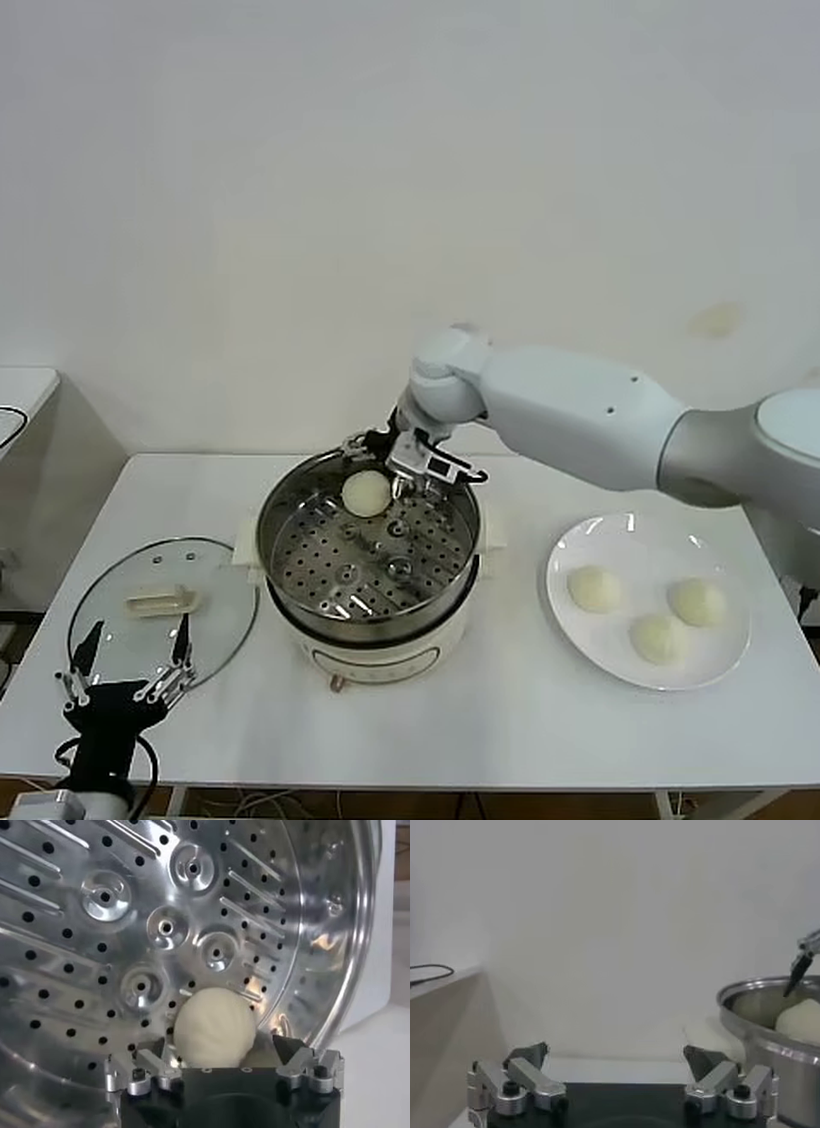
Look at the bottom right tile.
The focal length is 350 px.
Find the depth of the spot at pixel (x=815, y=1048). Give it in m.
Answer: 0.257 m
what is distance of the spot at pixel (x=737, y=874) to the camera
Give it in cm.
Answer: 66.9 cm
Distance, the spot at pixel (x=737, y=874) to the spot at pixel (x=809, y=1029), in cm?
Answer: 35.0 cm
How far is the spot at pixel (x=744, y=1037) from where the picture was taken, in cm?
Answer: 32.3 cm
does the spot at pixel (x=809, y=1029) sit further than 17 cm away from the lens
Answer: yes
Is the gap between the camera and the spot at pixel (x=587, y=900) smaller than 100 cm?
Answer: yes
